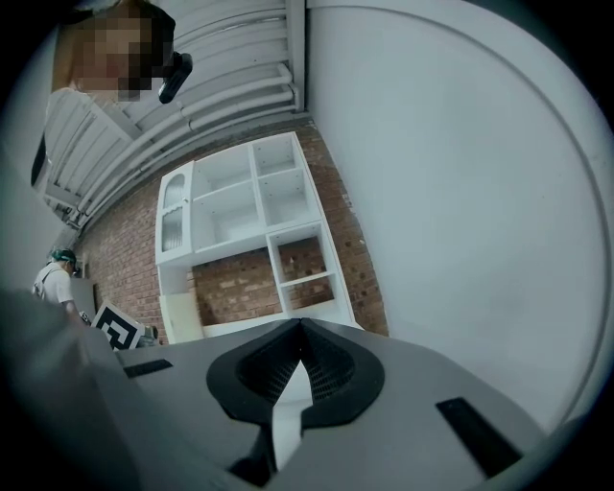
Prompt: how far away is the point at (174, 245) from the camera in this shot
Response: Somewhere near 63.2 centimeters.

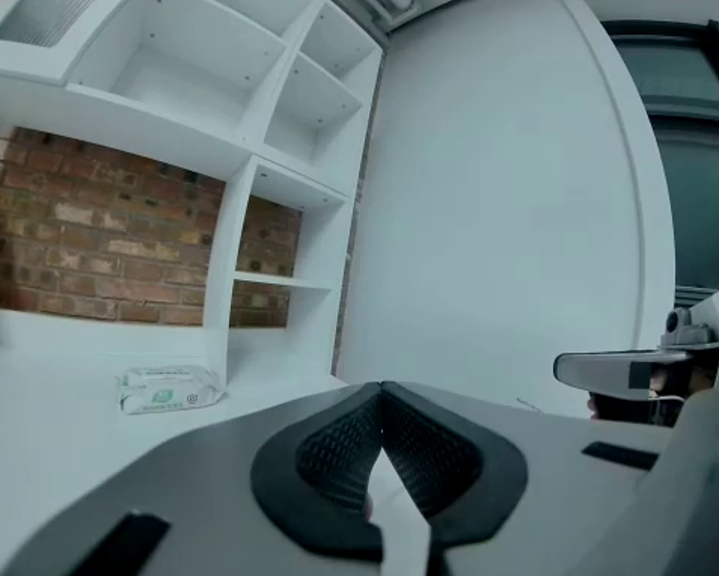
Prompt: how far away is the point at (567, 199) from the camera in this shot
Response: Somewhere near 46.9 centimeters.

